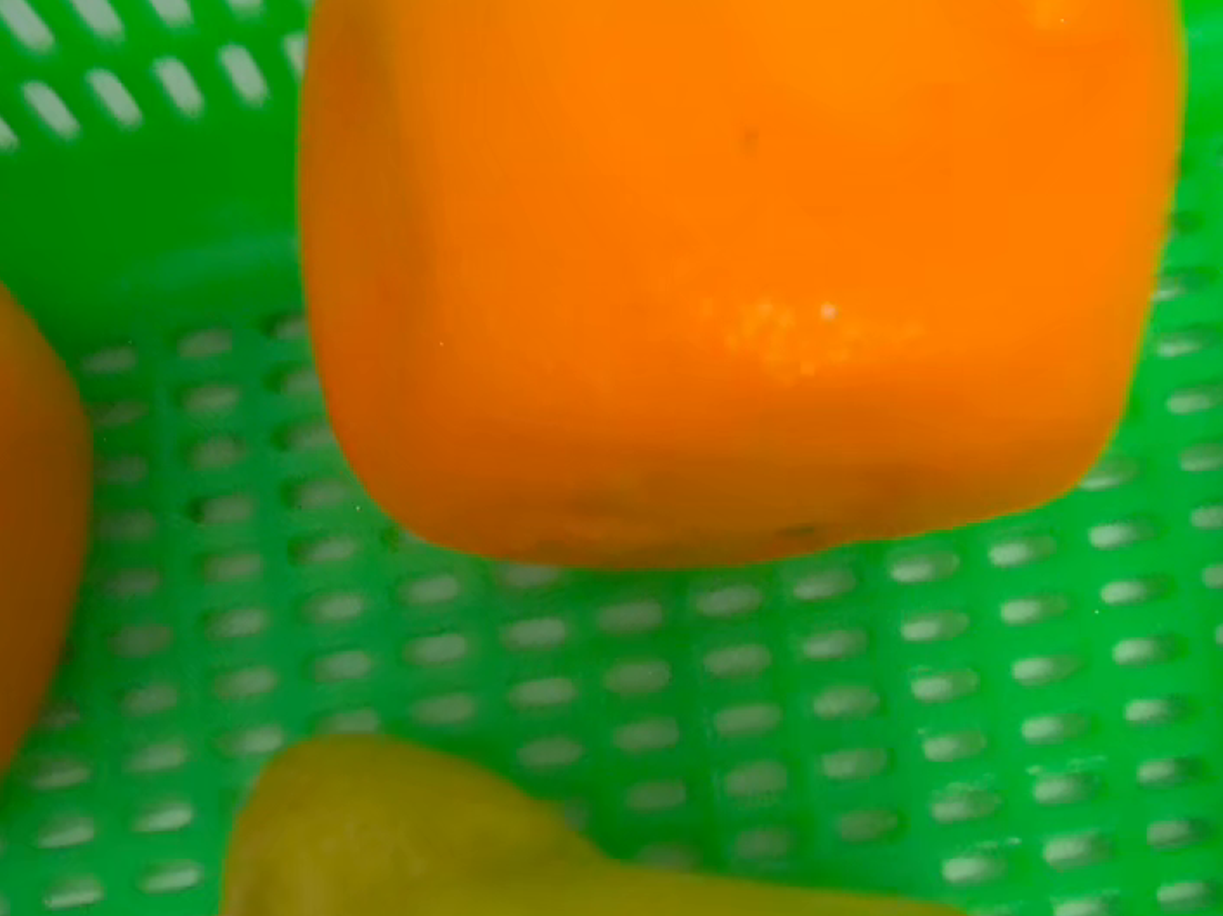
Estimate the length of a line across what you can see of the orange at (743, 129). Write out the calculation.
Physical size ≈ 6.4 cm
Edges: (299, 167), (1181, 93)
Apparent size = √((1181 - 299)² + (167 - 93)²) = 885 px
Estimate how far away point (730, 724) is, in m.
0.137
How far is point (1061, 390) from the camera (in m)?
0.085
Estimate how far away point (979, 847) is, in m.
0.135
